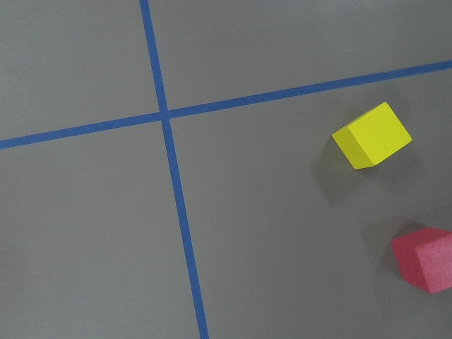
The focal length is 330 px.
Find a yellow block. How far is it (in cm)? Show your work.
Pixel: (376, 134)
Edges: (345, 155), (398, 120)
Apparent size = sqrt((398 - 345)^2 + (155 - 120)^2) = 64 px
True size ≈ 6.6 cm
Distance from the camera = focal length * true size / apparent size = 330 * 6.6 / 64 = 34.0 cm
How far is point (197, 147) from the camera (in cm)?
38.4
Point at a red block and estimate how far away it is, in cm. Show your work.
Pixel: (422, 251)
Edges: (421, 229), (421, 288)
Apparent size = 288 - 229 = 59 px
True size ≈ 6.6 cm
Distance from the camera = focal length * true size / apparent size = 330 * 6.6 / 59 = 36.9 cm
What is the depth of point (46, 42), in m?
0.386
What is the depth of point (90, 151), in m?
0.382
